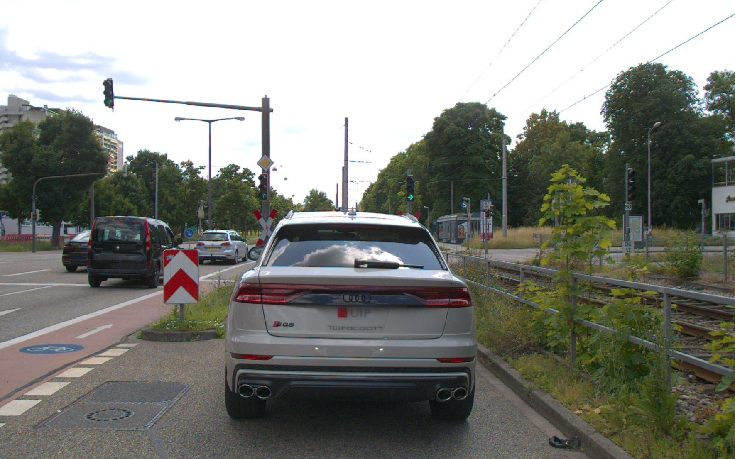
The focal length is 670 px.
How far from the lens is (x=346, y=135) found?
5757 cm

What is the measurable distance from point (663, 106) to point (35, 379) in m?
71.3

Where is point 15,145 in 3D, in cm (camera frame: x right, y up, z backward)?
(-3055, 695, -5799)

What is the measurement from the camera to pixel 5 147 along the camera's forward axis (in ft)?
190

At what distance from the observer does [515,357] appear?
7.65 m

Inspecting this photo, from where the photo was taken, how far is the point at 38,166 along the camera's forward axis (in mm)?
55861

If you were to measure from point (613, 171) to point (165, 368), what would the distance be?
7330cm

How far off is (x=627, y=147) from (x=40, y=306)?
2667 inches

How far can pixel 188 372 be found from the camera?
709 centimetres

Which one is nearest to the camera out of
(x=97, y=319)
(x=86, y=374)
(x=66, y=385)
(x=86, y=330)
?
(x=66, y=385)

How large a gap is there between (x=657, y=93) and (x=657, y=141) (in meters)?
4.74

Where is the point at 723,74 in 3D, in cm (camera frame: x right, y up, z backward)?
(3741, 1547, -7068)

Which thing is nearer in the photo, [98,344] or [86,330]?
[98,344]

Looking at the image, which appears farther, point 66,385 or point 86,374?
point 86,374

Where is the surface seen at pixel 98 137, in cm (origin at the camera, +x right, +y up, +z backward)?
(-2418, 786, -6004)

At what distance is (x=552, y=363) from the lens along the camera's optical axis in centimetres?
682

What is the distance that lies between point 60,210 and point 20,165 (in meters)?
4.79

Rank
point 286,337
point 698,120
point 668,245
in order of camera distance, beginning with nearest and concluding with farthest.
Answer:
point 286,337 → point 668,245 → point 698,120

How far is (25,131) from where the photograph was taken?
56.8 meters

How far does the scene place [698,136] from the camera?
217 ft

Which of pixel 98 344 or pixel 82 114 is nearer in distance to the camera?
pixel 98 344

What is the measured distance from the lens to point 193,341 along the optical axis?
9262 millimetres

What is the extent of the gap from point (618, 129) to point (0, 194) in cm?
6537
